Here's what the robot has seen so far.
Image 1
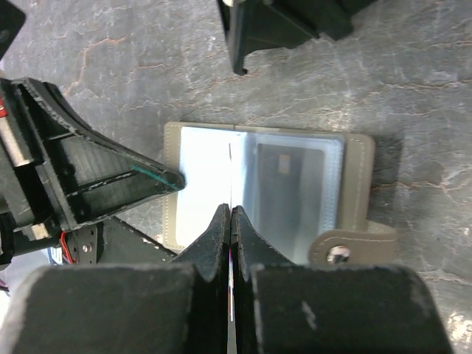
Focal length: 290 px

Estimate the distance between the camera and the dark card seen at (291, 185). Approx. 17.4 centimetres
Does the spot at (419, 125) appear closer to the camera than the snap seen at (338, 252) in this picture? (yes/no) No
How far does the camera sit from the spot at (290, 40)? Approx. 15.2 centimetres
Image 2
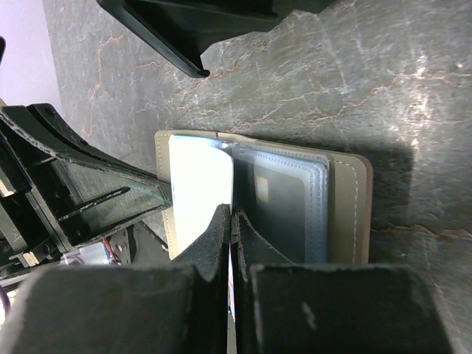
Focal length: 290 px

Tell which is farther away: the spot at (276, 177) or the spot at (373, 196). The spot at (276, 177)
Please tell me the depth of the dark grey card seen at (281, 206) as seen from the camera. Approx. 13.3 centimetres
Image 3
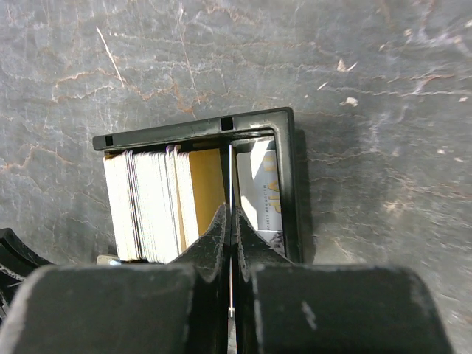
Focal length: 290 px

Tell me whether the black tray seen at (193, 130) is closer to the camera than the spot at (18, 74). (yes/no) Yes
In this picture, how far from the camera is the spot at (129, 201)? Approx. 22.4 centimetres
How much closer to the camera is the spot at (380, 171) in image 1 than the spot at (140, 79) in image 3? 12.0 centimetres
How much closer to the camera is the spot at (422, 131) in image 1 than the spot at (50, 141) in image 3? 20.3 centimetres
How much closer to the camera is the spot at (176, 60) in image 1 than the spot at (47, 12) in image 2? 22.7 centimetres
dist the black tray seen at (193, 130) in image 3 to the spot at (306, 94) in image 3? Approx. 9.4 centimetres
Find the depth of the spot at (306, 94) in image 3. Approx. 21.2 centimetres
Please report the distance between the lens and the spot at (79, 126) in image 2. Approx. 45.2 centimetres
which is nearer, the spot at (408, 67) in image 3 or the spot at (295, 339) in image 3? The spot at (295, 339) in image 3
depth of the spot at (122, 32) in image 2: Approx. 25.2 centimetres
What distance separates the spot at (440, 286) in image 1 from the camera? Approx. 14.3 centimetres
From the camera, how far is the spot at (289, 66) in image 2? Approx. 12.4 centimetres
